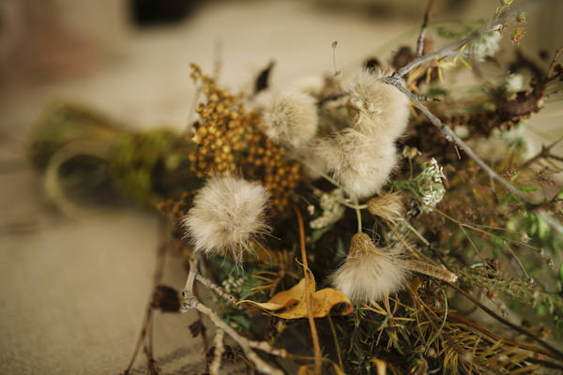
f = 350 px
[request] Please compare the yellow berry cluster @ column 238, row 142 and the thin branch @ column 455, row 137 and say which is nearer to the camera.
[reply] the thin branch
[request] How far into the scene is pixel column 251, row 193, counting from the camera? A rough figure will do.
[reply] 13 cm
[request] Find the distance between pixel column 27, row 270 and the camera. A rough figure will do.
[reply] 20 cm
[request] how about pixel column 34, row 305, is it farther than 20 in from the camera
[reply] no
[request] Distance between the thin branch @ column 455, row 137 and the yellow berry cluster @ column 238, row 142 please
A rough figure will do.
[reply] 9 cm
